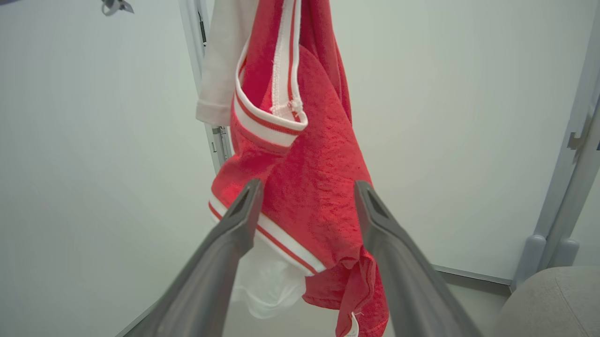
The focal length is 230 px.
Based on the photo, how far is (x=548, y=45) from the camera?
0.43 m

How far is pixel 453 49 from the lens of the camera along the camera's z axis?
498 mm

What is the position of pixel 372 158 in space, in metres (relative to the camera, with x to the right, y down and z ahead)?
(0.212, -0.080, 0.679)

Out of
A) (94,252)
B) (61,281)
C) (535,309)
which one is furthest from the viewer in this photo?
(94,252)

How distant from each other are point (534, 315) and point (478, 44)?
1.731 ft

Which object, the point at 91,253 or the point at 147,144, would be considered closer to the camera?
the point at 91,253

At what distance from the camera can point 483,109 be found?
0.52 metres

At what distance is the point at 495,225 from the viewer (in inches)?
23.54

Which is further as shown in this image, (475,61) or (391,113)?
(391,113)

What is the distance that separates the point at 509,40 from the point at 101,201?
96.2 centimetres

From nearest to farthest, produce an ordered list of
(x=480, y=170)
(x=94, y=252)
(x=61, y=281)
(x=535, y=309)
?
(x=535, y=309) → (x=61, y=281) → (x=94, y=252) → (x=480, y=170)

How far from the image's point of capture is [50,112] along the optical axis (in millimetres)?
402

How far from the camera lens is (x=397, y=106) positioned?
59.6 centimetres

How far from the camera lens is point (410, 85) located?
0.56m

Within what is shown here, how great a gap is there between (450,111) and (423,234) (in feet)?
1.18

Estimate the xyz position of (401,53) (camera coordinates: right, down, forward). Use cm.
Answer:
(24.1, -32.0, 54.2)

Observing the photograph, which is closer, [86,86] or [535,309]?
[535,309]

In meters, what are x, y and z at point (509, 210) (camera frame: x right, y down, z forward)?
(0.537, 0.064, 0.571)

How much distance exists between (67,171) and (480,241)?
1014mm

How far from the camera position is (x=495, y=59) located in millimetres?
475

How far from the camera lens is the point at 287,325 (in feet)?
2.21

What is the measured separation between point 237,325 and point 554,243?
2.949 ft

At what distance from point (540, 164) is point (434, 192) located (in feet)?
0.77
